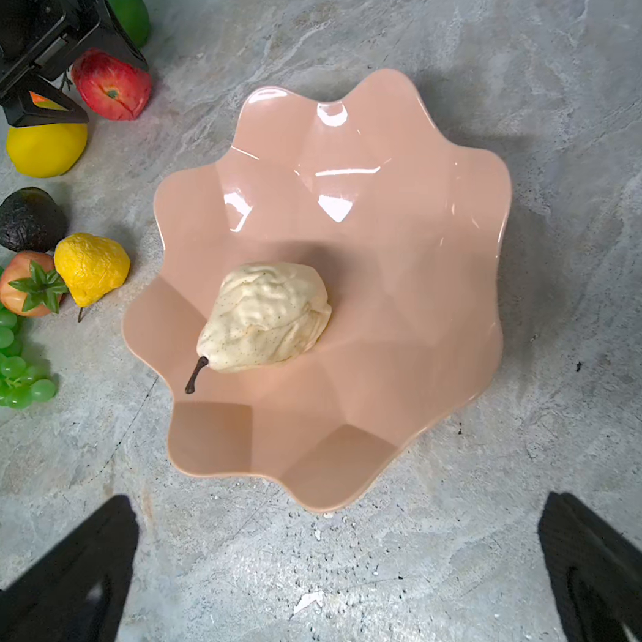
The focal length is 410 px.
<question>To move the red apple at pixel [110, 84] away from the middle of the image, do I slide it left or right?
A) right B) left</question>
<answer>B) left</answer>
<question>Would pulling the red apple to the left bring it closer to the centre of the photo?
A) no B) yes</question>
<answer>A) no</answer>
